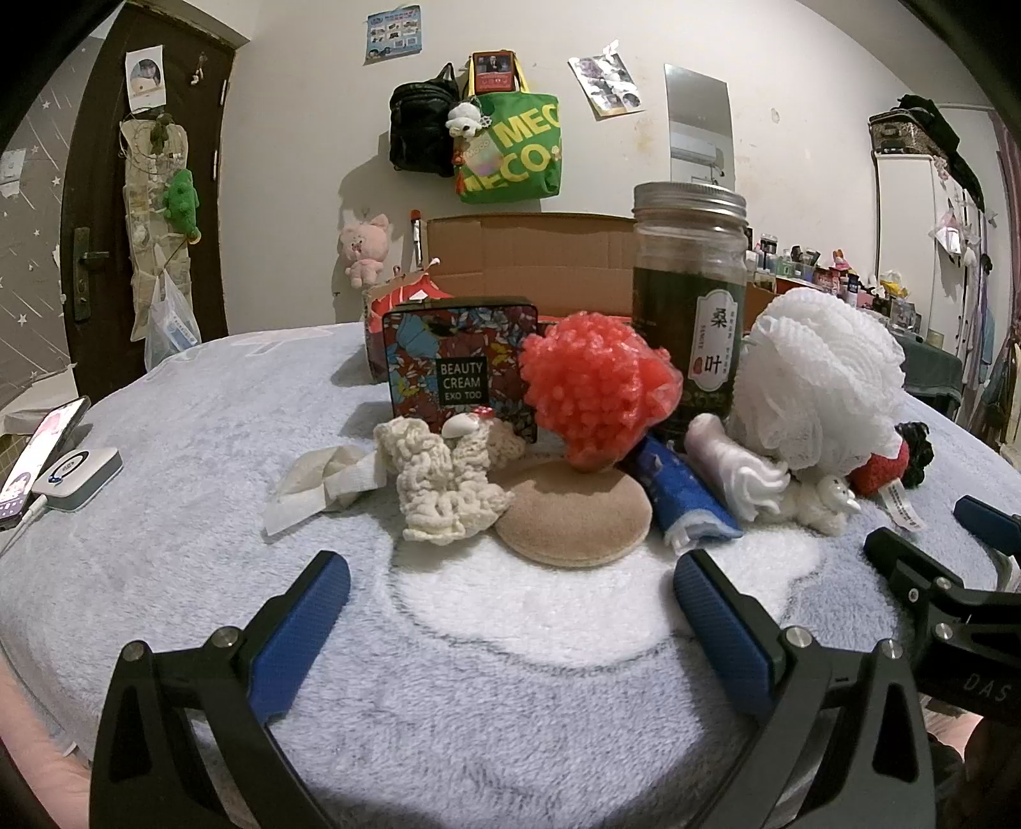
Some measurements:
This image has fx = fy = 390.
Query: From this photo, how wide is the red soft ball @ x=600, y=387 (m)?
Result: 0.044 m
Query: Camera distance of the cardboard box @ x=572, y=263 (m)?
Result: 0.462 m
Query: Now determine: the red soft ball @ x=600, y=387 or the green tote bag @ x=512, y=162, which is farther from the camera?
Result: the green tote bag
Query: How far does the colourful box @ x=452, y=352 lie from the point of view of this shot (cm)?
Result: 16.5 cm
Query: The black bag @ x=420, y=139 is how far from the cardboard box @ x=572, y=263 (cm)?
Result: 86.9 cm
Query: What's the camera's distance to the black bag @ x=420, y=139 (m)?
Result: 0.885 m
